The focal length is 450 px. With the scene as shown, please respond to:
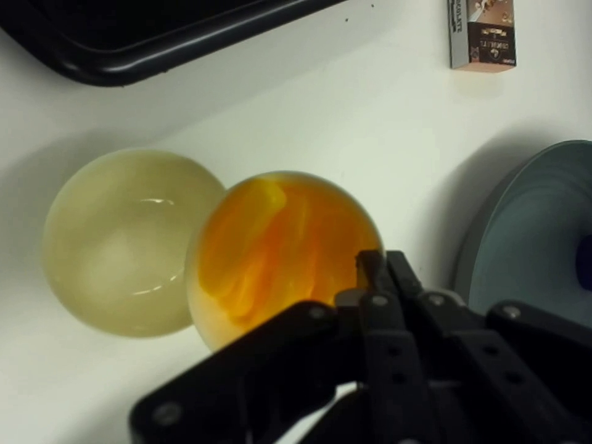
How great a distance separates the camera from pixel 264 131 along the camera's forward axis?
0.261 meters

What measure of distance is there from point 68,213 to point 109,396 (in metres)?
0.096

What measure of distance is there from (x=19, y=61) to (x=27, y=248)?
84mm

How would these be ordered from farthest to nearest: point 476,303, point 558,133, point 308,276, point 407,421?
point 558,133 > point 476,303 > point 308,276 > point 407,421

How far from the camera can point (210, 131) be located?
24.5 cm

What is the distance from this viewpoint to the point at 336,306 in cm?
13.5

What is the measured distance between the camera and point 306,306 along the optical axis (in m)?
0.122

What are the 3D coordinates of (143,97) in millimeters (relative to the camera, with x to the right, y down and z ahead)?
(-77, -63, 228)

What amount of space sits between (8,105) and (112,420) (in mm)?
158

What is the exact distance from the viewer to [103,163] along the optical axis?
0.669ft

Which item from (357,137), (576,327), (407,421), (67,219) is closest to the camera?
(407,421)

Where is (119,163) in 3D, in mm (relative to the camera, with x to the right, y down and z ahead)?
(-80, -26, 205)

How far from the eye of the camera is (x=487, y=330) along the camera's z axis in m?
0.107

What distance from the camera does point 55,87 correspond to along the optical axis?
209mm

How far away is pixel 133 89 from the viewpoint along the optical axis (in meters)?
0.225

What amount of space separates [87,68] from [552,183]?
14.07 inches

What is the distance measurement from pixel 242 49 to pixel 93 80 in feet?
0.300

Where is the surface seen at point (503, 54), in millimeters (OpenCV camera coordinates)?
(150, -121, 327)

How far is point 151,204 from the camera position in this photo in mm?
217

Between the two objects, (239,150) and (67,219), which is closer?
(67,219)

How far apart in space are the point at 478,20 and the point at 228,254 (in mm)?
261

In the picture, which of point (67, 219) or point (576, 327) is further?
point (67, 219)

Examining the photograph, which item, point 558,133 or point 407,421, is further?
point 558,133
